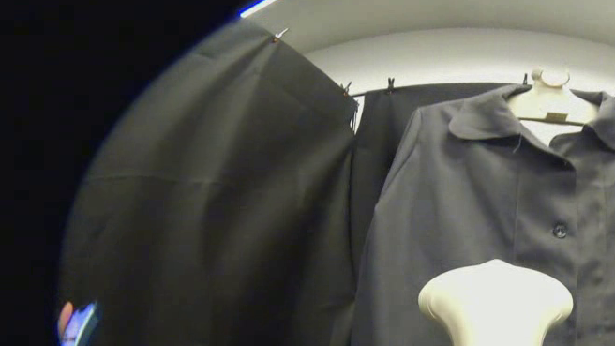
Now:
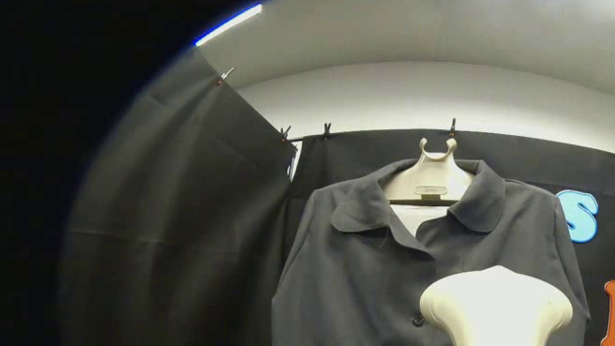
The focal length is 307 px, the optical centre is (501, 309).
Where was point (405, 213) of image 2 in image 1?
[534, 127]
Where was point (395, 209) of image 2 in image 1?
[522, 122]
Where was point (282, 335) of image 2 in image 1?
[386, 247]
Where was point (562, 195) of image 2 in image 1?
out of view
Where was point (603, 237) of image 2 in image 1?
out of view
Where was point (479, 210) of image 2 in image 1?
out of view
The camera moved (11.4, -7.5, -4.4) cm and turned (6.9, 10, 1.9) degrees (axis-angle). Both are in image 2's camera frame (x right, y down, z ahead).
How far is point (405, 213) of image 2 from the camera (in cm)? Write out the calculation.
In image 1: (534, 127)
Lens distortion: too large to triangulate
Estimated depth ≈ 42.1 cm
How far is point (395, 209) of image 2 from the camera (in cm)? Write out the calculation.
In image 1: (522, 122)
Lens distortion: too large to triangulate
Estimated depth ≈ 42.3 cm
